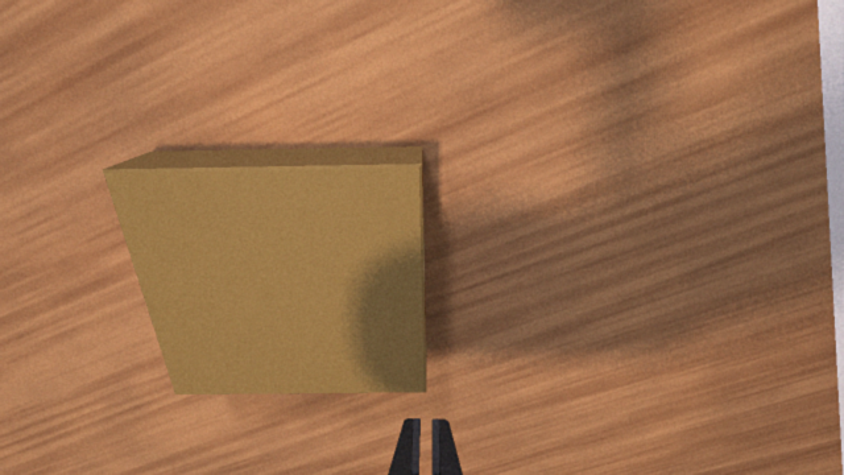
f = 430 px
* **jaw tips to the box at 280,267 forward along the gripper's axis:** 33 mm
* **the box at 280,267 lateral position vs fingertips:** left 45 mm
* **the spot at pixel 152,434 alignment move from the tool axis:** left 123 mm, down 69 mm
